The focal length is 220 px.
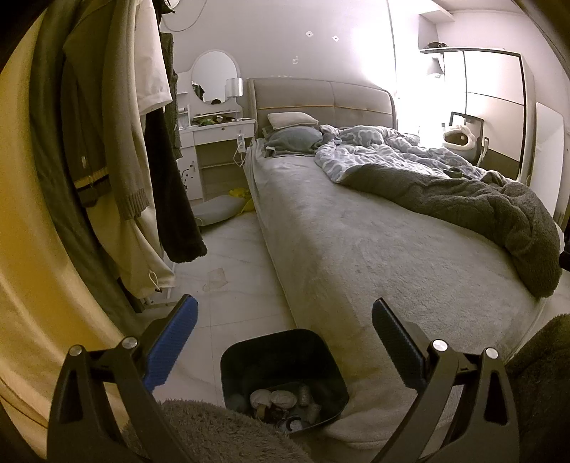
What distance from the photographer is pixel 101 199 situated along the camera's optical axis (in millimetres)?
376

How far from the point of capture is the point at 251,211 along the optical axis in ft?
5.257

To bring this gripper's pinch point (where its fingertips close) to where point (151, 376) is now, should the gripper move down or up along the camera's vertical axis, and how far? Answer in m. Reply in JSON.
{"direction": "down", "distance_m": 0.017}

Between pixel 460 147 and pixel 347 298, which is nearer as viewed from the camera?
pixel 347 298

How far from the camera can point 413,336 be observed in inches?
2.84

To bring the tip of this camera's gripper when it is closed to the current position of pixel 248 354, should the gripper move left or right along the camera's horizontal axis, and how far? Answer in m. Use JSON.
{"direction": "left", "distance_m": 0.076}

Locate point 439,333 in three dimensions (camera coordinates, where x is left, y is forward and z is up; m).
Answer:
(-0.220, 0.227, -0.138)

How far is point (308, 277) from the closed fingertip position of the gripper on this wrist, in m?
0.382

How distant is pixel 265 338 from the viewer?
422 millimetres

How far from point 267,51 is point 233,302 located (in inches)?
80.93

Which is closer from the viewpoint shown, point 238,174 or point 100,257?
point 100,257

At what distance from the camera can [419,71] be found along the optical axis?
1.762 metres

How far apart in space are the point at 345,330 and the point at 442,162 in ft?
4.608

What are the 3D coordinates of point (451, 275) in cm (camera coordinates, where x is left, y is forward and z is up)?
(-31.8, 31.9, -7.7)

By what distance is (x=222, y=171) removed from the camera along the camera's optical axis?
5.954ft

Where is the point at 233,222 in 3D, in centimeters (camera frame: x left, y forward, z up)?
(34.1, 147.3, 8.6)

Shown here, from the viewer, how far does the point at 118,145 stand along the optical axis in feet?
0.981

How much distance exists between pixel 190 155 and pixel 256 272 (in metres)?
1.107

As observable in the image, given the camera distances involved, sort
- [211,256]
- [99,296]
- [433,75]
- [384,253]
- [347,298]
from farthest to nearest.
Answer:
[433,75], [211,256], [99,296], [384,253], [347,298]

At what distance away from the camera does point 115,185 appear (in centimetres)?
31.9

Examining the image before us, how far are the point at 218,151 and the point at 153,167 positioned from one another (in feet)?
4.310

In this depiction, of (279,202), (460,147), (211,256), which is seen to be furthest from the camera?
(460,147)

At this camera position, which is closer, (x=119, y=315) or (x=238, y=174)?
(x=119, y=315)

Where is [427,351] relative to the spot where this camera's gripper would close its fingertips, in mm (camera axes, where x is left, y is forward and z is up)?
(-57, -68, -11)

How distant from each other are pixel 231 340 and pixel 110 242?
52.1 centimetres

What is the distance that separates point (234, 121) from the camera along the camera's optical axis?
1.506 m

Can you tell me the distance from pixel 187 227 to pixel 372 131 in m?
1.525
